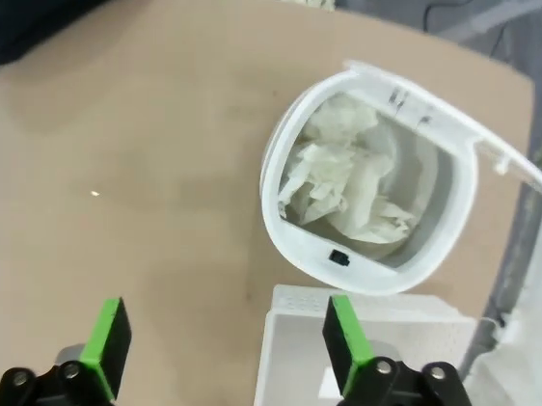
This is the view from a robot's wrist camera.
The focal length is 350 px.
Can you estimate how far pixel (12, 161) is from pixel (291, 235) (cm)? 32.8
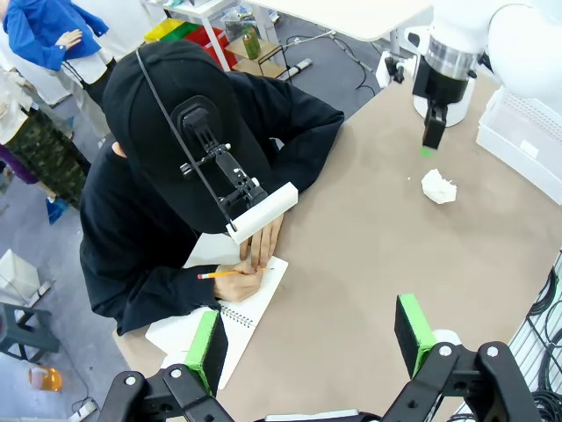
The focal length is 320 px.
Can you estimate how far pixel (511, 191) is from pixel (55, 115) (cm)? 323.5
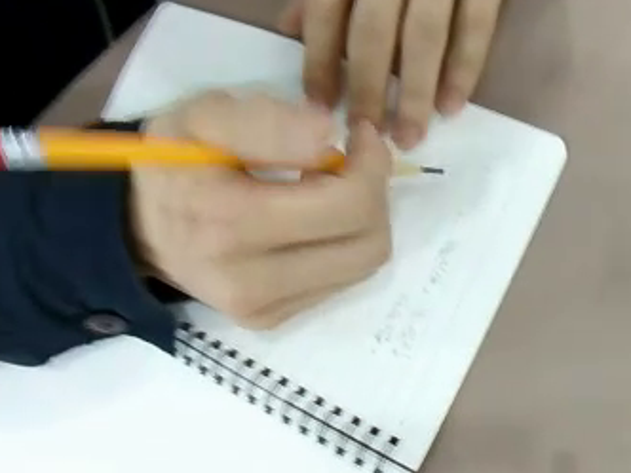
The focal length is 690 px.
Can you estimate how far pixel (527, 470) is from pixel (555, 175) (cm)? 11.3
